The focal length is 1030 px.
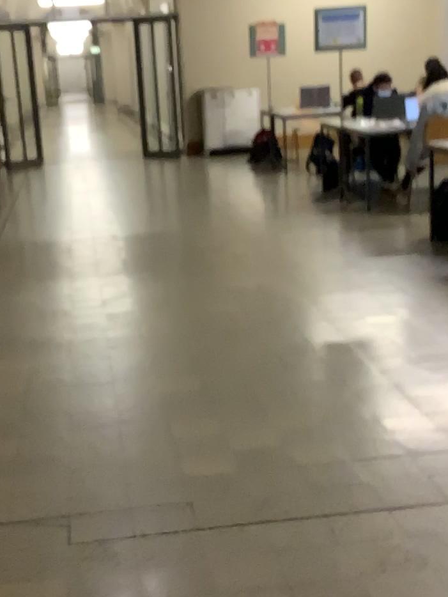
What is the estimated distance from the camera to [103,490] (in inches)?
134

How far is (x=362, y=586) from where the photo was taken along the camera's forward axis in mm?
2709

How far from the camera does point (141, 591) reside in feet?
9.05

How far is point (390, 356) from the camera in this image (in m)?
4.60

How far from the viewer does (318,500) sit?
3.24 meters

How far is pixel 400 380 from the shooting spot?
428cm

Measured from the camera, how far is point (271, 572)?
9.25 feet
